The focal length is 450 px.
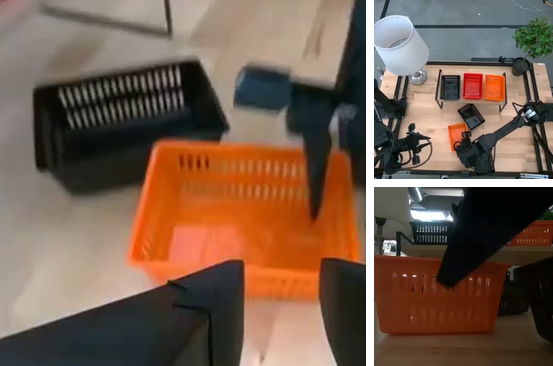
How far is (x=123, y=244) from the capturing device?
0.350 m

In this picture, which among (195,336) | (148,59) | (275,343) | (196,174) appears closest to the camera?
(195,336)

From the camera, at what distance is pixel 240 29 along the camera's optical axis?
57.1 centimetres

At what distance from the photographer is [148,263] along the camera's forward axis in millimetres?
301

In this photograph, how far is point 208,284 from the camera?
7.6cm

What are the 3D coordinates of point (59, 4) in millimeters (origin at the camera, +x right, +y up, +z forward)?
(-158, 232, 614)

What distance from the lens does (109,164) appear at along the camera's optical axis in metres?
0.360

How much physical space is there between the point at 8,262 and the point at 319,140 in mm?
246

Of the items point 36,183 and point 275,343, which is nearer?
point 275,343

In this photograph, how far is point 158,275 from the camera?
12.21 inches

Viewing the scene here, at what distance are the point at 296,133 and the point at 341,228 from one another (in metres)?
0.083

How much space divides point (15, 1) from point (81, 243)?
184 mm

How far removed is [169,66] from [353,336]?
0.376 metres

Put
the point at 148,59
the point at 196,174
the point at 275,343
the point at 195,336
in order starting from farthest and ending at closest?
the point at 148,59 → the point at 196,174 → the point at 275,343 → the point at 195,336

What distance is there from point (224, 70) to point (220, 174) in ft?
0.643

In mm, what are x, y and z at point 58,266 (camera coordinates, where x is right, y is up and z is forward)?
(-92, -63, 343)

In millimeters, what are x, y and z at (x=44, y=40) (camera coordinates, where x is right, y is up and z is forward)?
(-162, 168, 558)

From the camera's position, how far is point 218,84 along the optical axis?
1.641ft

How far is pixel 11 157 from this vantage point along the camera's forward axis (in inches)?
16.82

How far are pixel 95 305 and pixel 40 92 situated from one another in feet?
0.665

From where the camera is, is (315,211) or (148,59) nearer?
(315,211)

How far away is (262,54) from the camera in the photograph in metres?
0.536
